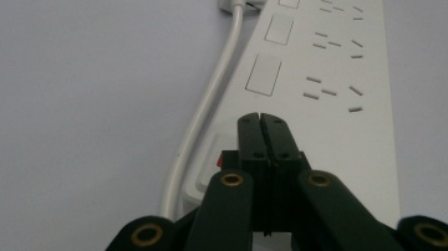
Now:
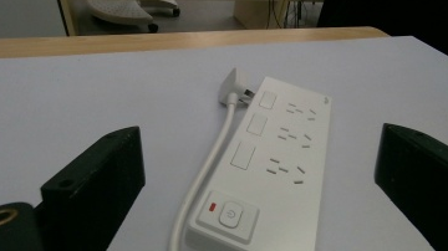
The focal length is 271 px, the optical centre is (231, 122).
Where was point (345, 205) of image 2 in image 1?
[418, 139]
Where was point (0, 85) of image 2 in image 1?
out of view
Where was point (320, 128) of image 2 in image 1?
[373, 30]
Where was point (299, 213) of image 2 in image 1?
[365, 157]
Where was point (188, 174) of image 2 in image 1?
[182, 112]
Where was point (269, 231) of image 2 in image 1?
hidden
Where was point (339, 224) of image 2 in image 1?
[414, 167]
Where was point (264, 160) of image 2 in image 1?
[298, 81]
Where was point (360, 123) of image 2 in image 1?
[418, 27]
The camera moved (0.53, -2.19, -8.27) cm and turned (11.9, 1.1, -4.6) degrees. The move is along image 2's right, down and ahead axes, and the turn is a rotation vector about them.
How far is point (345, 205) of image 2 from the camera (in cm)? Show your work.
In image 1: (418, 139)
Lens distortion: small
Without the rotation = (418, 139) rotated by (-11.9, -1.1, 4.6) degrees = (414, 212)
Disparity in x = 414 - 345 = 69 px
Pixels from centre = 414 - 231 = 183 px
Depth = (focal length * move right - pixels from centre * move ahead) / disparity = (271 * 0.53 - 183 * (-8.27)) / 69 = (143.63 - (-1513.41)) / 69 = 1657.04 / 69 = 24.0 cm
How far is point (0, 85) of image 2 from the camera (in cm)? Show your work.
In image 1: out of view, so can't triangulate
Estimated depth: about 28.4 cm
